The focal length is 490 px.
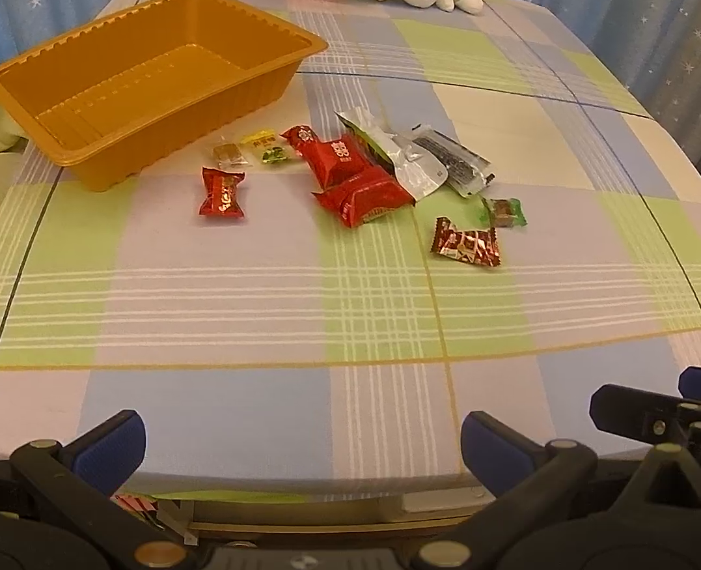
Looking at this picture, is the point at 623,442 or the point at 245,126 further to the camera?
the point at 245,126

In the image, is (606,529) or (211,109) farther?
(211,109)

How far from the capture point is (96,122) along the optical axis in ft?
1.305

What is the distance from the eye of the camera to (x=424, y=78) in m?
0.527

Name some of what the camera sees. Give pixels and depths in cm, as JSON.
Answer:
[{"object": "empty orange tray", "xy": [160, 79], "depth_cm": 45.0}, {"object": "green-wrapped sweet", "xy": [504, 212], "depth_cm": 38.7}, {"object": "red-brown candy", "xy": [467, 243], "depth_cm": 35.7}, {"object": "small red candy", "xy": [222, 192], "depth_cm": 34.5}, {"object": "silver pouch", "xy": [407, 162], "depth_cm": 39.7}, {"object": "dark sachet", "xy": [453, 162], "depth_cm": 40.4}]

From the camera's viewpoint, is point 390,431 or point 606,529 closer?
point 606,529

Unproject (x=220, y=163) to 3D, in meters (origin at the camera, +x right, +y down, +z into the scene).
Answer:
(-0.105, -0.100, 0.377)

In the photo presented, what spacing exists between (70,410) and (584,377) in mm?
344

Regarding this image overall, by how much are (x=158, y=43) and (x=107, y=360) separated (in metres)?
0.380

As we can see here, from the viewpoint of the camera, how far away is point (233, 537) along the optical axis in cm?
75.0

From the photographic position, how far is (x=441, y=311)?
1.094 feet

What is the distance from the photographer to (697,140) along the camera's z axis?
1179 millimetres

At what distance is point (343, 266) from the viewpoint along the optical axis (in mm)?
343

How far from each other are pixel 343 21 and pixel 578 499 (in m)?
0.654

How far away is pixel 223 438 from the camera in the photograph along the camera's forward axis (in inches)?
10.09

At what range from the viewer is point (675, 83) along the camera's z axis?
112.1 centimetres

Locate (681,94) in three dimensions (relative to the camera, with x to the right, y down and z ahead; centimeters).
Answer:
(101.1, -57.1, 113.3)

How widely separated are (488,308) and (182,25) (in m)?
0.448
